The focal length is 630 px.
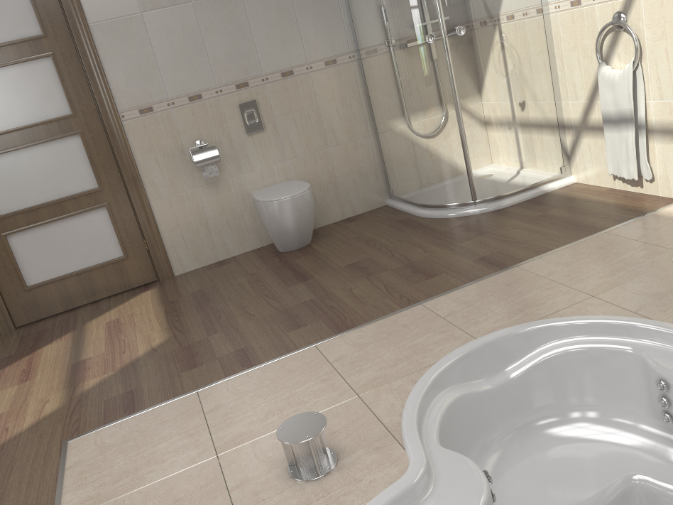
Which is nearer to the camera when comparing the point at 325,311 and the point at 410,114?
the point at 325,311

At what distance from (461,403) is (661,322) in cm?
71

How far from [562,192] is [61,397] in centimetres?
290

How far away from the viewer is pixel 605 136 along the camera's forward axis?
340 cm

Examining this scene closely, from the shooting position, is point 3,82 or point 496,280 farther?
point 3,82

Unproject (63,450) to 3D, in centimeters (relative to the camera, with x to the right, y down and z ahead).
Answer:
(-98, 71, 229)

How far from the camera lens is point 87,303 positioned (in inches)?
156

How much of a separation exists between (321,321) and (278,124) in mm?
1722

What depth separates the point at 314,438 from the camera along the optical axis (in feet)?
5.87

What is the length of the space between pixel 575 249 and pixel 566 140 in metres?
1.18

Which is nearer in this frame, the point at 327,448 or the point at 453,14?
the point at 327,448

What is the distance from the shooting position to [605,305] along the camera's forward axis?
2315 millimetres

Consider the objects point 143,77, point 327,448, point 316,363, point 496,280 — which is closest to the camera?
point 327,448

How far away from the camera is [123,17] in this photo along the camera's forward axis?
364 centimetres

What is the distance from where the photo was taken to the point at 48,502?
201 cm

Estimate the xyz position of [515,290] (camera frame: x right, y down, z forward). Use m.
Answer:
(0.75, 0.16, 2.62)

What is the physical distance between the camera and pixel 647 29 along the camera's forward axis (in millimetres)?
2990

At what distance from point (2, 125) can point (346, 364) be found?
254cm

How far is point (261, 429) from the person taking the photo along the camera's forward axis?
82.8 inches

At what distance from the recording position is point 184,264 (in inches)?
160

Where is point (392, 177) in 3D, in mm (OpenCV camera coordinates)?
(384, -511, 4264)

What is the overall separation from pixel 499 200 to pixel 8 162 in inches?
113

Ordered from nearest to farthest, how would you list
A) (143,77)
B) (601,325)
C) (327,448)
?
(327,448), (601,325), (143,77)
